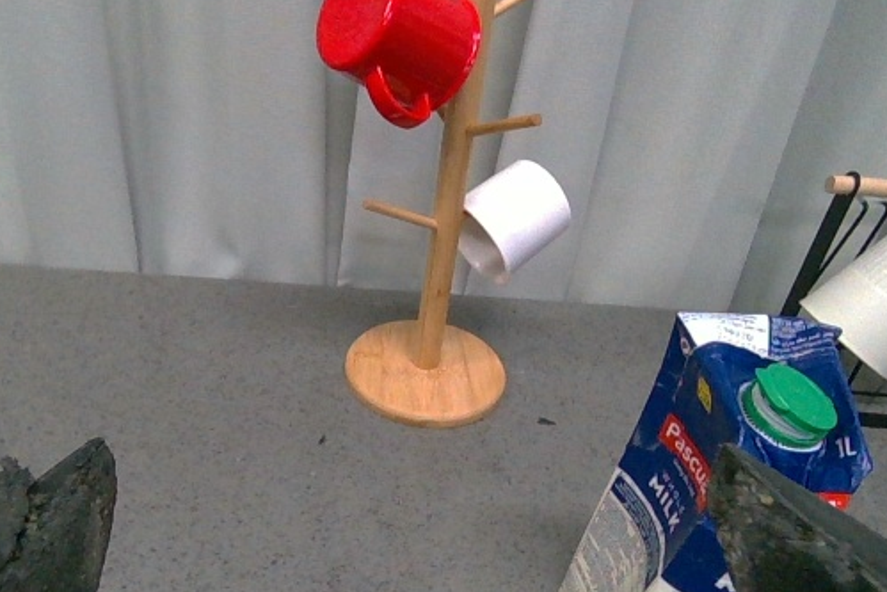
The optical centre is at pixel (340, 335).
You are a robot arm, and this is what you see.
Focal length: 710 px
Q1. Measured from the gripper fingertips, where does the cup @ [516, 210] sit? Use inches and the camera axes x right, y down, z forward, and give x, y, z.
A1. (4.5, -4.3, 15.7)

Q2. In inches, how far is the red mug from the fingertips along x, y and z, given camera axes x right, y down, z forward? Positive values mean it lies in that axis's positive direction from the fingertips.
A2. (1.0, -7.2, 10.9)

